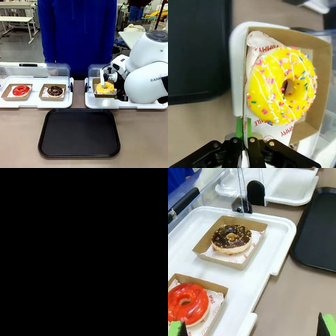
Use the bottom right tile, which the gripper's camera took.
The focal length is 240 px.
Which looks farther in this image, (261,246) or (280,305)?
(261,246)

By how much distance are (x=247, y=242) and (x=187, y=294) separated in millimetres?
185

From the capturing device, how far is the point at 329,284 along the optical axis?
47.6 cm

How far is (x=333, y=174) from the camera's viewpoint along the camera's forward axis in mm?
804

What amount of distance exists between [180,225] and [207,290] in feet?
0.839

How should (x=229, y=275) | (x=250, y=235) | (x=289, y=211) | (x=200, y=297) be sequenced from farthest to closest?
1. (x=289, y=211)
2. (x=250, y=235)
3. (x=229, y=275)
4. (x=200, y=297)

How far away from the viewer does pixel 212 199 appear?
2.443 ft

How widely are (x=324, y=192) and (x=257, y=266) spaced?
37.0 cm

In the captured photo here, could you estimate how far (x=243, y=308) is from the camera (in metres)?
0.451

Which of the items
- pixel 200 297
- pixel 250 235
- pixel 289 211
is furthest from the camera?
pixel 289 211

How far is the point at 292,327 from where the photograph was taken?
417mm

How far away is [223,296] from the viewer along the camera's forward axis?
453 millimetres

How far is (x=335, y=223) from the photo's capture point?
0.611 metres

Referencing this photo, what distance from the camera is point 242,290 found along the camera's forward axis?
1.573 feet

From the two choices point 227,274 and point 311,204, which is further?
point 311,204

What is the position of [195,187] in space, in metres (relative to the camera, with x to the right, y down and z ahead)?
(-0.100, -0.115, 0.409)

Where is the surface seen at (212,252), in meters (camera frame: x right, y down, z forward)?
(-0.091, 0.001, 0.554)

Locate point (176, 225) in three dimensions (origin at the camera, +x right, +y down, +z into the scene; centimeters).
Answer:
(-20.7, -7.4, 63.2)

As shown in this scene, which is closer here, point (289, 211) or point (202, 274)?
point (202, 274)

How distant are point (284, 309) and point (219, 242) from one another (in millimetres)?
216

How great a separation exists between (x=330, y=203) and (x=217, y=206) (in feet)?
1.119

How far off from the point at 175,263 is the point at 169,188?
303mm

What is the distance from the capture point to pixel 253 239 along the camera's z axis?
57.0cm
